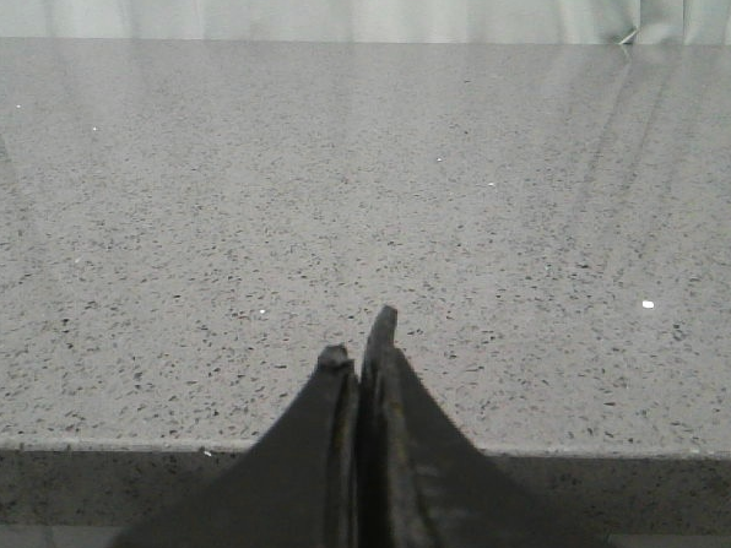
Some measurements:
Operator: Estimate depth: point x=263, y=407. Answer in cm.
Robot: 20.1 centimeters
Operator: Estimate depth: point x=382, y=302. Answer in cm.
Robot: 25.4 centimeters
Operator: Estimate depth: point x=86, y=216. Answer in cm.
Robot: 32.3 centimeters
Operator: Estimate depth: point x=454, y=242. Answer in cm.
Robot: 30.0 centimeters
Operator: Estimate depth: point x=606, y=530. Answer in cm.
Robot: 19.6 centimeters
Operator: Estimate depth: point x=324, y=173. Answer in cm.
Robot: 37.6 centimeters
